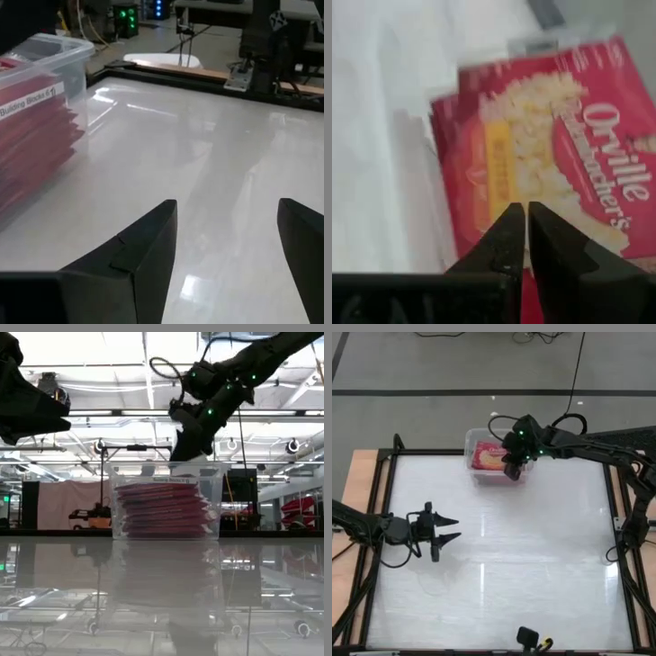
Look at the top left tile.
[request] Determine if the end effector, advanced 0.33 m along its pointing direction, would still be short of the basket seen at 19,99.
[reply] No
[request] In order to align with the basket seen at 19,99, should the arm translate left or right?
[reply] Left
